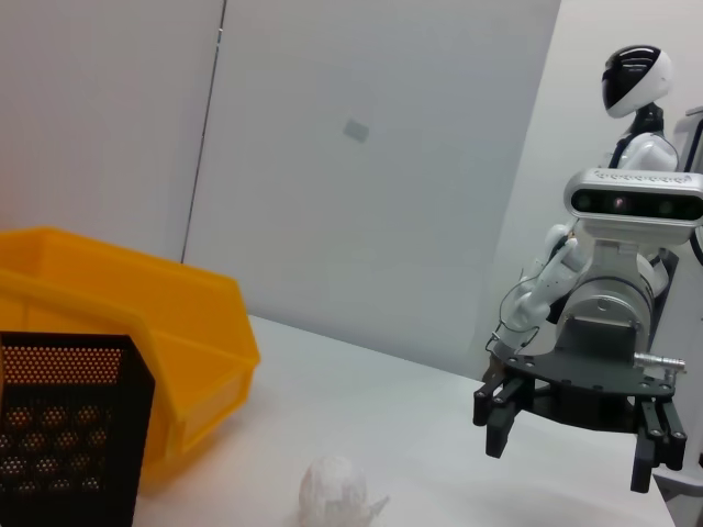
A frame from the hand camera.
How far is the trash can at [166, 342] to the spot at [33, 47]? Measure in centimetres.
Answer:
26.6 cm.
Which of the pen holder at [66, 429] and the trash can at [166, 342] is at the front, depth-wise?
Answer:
The pen holder.
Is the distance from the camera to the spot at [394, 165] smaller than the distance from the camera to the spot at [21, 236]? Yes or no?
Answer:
No.
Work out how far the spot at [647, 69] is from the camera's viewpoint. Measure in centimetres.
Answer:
191.7 cm.
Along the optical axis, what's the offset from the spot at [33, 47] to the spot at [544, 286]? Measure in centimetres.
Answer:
136.1 cm.
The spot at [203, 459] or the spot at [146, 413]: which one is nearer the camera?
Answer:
The spot at [146, 413].
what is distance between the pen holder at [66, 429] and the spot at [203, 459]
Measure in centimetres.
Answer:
18.3 cm.
